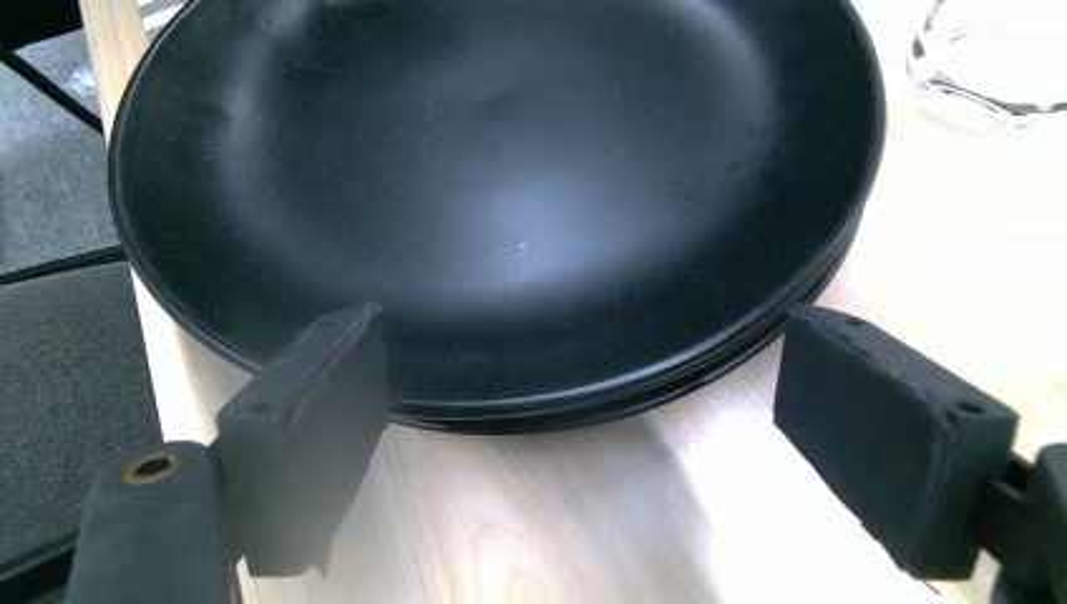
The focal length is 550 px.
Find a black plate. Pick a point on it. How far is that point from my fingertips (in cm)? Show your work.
Where the fingertips would meet: at (575, 333), depth ≈ 11.2 cm
Black plate: at (562, 172), depth ≈ 17.6 cm
Forward = object depth - fingertip depth = 17.6 - 11.2 = 6.4 cm
Right of the fingertips ≈ 0.1 cm
Down from the fingertips ≈ -4.8 cm
Distance = √(forward² + right² + down²) = √(6.4² + 0.1² + (-4.8)²) = 8.0 cm
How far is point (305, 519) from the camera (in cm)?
6.8
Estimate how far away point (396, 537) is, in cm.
14.3
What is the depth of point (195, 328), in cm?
12.5
